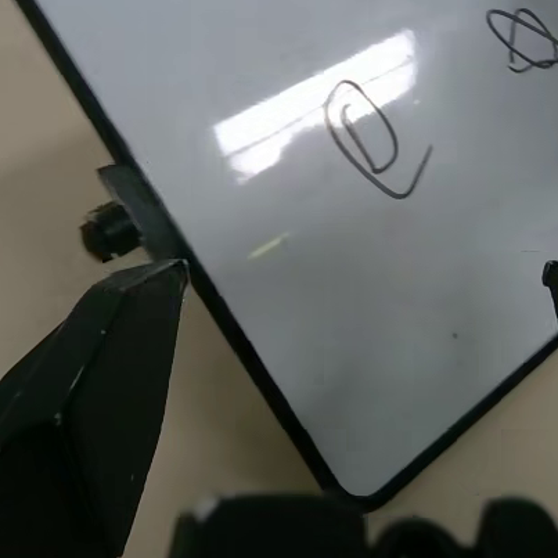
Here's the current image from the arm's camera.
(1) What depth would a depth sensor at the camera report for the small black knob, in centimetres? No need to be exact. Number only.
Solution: 13
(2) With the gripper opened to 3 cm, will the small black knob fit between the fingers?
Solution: Yes
